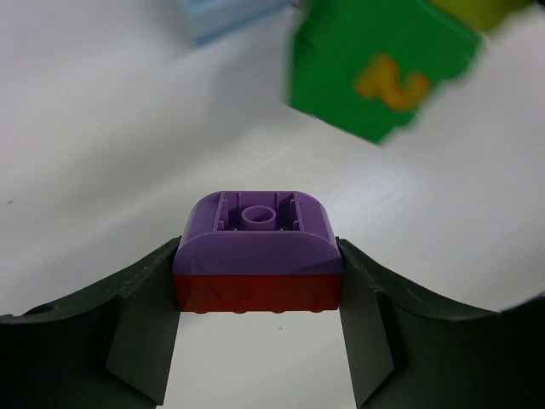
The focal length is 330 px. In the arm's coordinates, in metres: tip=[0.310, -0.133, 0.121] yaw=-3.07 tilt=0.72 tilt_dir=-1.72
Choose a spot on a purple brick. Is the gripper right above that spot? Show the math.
Purple brick: at (257, 239)
Spot straight below the gripper: (260, 246)
Gap right in the picture: about -0.005 m
Gap up in the picture: about 0.012 m
Picture right, in the arm's axes = (cos(yaw), sin(yaw)) = (cos(-3.07), sin(-3.07)) = (-0.997, -0.072)
Picture up, in the arm's axes = (-sin(yaw), cos(yaw)) = (0.072, -0.997)
Move = gap right * picture right + gap up * picture up = -0.005 * (-0.997, -0.072) + 0.012 * (0.072, -0.997) = (0.006, -0.012) m
Goal = tip + move = (0.310, -0.133) + (0.006, -0.012) = (0.316, -0.145) m
Length of the move = sqrt(0.006^2 + (-0.012)^2) = 0.013 m
Lined up (within 0.02 m)? 0.013 < 0.02, so yes
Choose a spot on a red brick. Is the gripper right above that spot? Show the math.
Red brick: at (256, 294)
Spot straight below the gripper: (260, 246)
Gap right in the picture: about -0.005 m
Gap up in the picture: about -0.010 m
Picture right, in the arm's axes = (cos(yaw), sin(yaw)) = (cos(-3.07), sin(-3.07)) = (-0.997, -0.072)
Picture up, in the arm's axes = (-sin(yaw), cos(yaw)) = (0.072, -0.997)
Move = gap right * picture right + gap up * picture up = -0.005 * (-0.997, -0.072) + (-0.010) * (0.072, -0.997) = (0.004, 0.010) m
Goal = tip + move = (0.310, -0.133) + (0.004, 0.010) = (0.314, -0.123) m
Length of the move = sqrt(0.004^2 + 0.010^2) = 0.011 m
Lined up (within 0.02 m)? 0.011 < 0.02, so yes
